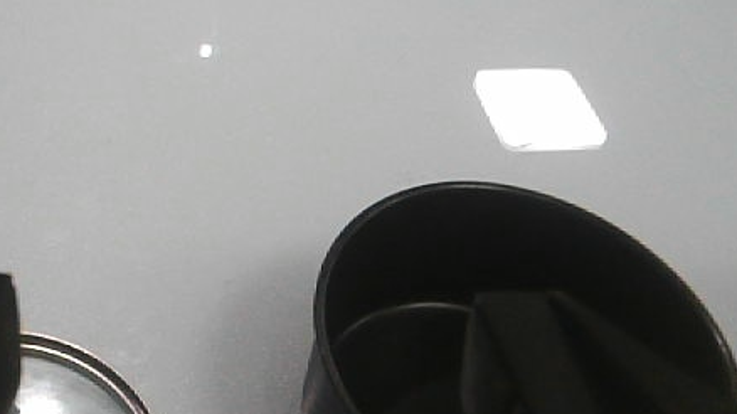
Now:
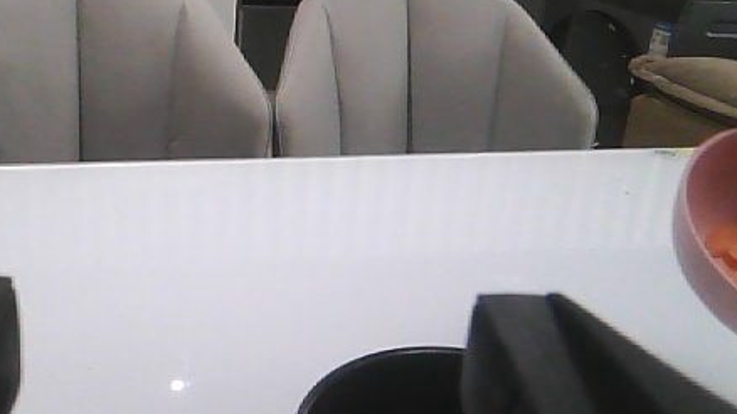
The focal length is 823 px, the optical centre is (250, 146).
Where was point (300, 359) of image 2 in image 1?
[333, 141]
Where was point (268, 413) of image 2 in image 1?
[294, 204]
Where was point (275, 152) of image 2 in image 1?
out of view
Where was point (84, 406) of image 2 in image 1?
[105, 184]
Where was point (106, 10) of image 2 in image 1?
out of view
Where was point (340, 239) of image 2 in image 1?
out of view
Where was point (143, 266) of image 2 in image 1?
[171, 12]
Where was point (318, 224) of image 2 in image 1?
out of view
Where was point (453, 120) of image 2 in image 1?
out of view
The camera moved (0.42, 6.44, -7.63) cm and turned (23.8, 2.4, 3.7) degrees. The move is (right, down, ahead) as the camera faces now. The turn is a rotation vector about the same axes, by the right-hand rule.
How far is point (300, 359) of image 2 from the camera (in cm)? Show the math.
In image 1: (333, 141)
Lens distortion: small
Without the rotation = (333, 141) rotated by (-23.8, -2.4, -3.7) degrees = (315, 497)
Shift in y = 497 - 359 = 138 px
Pixels from centre = 497 - 146 = 351 px
Depth = (focal length * move down - pixels from centre * move ahead) / shift = (823 * 6.44 - 351 * (-7.63)) / 138 = (5300.12 - (-2678.13)) / 138 = 7978.25 / 138 = 57.8 cm
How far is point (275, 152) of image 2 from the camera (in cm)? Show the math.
In image 1: out of view, so can't triangulate
Depth by eye ≈ 115.1 cm
